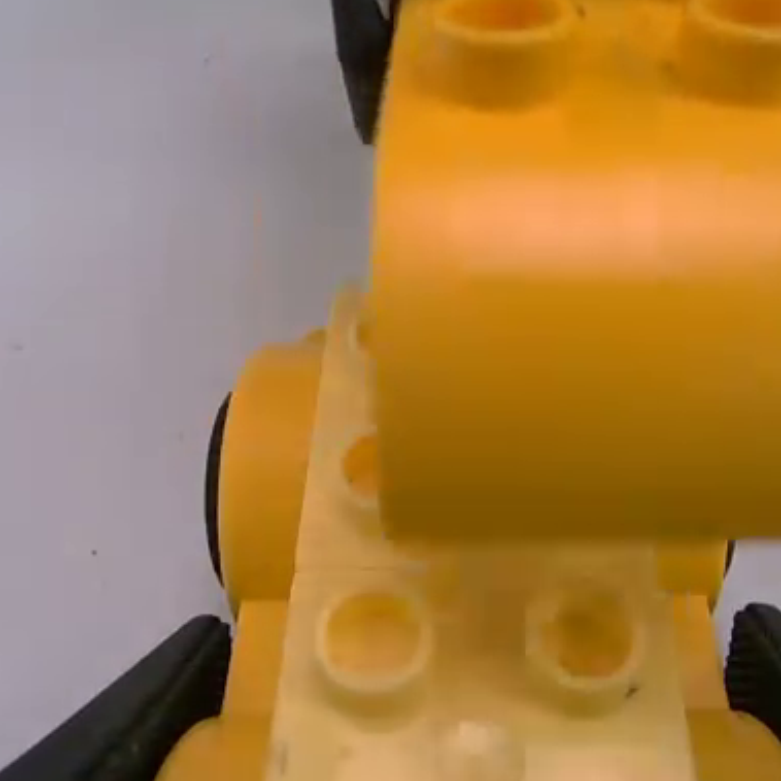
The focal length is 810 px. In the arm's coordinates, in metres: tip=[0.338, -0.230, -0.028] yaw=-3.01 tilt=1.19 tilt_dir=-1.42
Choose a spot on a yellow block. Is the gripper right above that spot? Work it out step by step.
Yellow block: pixel (646, 320)
Going straight down, the gripper lands at: (481, 658)
Gap right in the picture ≈ 0.012 m
Gap up in the picture ≈ -0.006 m (as if seen from straight overhead; perspective puts the point's pixel above the landing spot)
Picture right, in the arm's axes = (cos(yaw), sin(yaw)) = (cos(-3.01), sin(-3.01)) = (-0.991, -0.131)
Picture up, in the arm's axes = (-sin(yaw), cos(yaw)) = (0.131, -0.991)
Move = gap right × picture right + gap up × picture up = 0.012 × (-0.991, -0.131) + (-0.006) × (0.131, -0.991) = (-0.013, 0.004) m
Target = tip + move = (0.338, -0.230) + (-0.013, 0.004) = (0.325, -0.226) m
Length of the move = √((-0.013)² + 0.004²) = 0.014 m
Lined up (within 0.02 m)? 0.014 < 0.02, so yes
